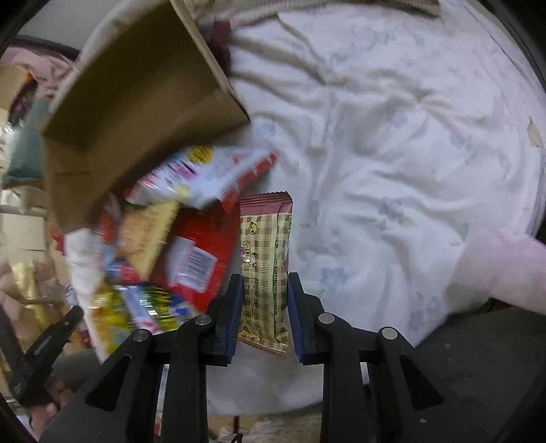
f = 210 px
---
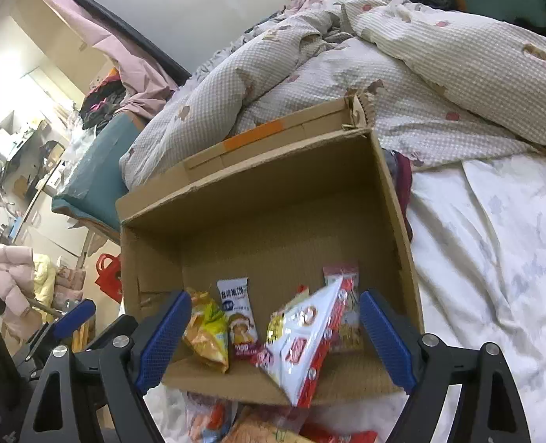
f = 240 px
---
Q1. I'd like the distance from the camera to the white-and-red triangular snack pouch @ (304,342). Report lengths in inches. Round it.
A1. around 6 in

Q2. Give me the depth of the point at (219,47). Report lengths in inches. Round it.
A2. around 46 in

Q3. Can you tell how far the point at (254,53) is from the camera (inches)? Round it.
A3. around 15 in

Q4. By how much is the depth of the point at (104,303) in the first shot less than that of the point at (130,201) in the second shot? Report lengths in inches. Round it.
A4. 4 in

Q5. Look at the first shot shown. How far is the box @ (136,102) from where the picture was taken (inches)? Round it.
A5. around 10 in

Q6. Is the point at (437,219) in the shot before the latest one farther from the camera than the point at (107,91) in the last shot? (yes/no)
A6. no

